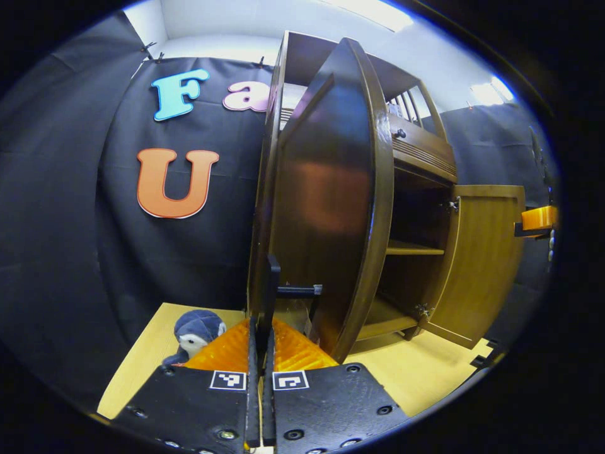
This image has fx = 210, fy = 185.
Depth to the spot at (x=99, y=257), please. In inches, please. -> 17.5in.
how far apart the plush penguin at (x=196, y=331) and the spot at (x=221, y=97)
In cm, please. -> Just about 90.7cm.
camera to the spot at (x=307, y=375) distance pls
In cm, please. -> 6.4cm from the camera.
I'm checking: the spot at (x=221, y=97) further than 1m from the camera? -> no
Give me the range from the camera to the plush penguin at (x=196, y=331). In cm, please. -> It's roughly 25.0cm from the lens.
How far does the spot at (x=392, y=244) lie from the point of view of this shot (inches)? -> That's 20.5in.
